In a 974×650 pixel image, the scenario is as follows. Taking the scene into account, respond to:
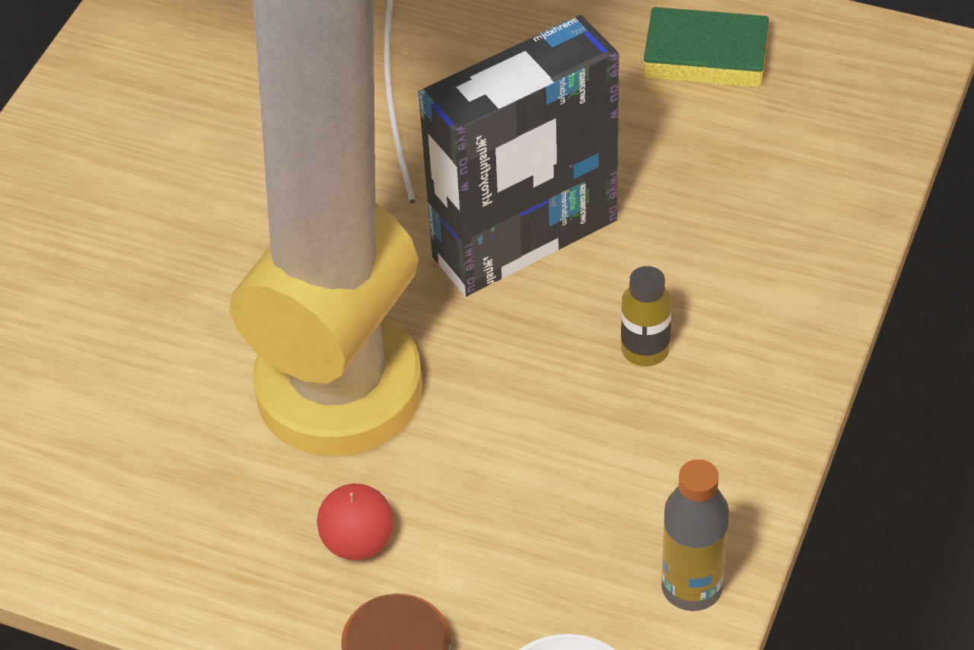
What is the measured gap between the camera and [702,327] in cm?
198.9

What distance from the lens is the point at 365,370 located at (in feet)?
6.191

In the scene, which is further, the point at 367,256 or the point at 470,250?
the point at 470,250

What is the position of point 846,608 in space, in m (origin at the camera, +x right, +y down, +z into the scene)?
(0.409, 0.322, 2.563)

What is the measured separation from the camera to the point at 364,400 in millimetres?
1907

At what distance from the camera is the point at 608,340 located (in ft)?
6.509

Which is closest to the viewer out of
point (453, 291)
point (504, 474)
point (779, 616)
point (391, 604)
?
point (391, 604)

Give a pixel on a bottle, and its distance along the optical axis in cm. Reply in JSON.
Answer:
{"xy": [646, 317], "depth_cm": 191.4}

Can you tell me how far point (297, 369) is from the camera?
1846mm

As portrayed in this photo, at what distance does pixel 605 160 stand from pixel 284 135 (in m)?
0.432

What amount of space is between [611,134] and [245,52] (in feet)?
1.456

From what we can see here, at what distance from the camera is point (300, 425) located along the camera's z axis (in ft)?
6.212

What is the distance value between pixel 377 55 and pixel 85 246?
357 millimetres

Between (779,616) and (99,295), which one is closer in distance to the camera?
(99,295)

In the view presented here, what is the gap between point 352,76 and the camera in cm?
160.8

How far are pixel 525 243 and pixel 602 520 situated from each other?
0.287 meters

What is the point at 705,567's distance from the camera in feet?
5.763

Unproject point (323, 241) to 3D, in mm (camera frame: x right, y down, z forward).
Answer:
(-126, -64, 1739)
